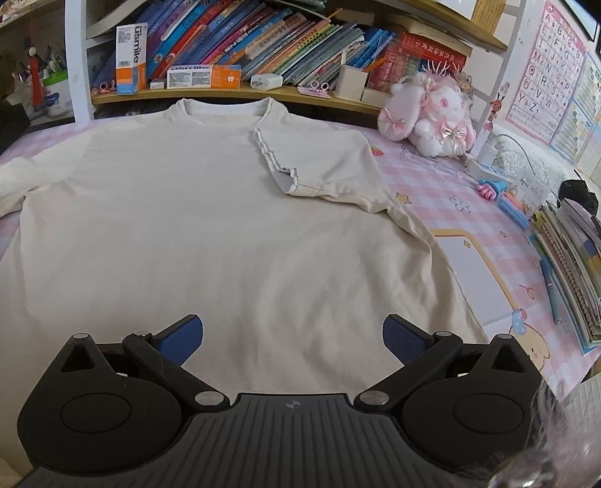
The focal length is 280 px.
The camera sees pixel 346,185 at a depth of 13 inches.
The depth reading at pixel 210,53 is 17 inches.
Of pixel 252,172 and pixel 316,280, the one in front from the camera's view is pixel 316,280.
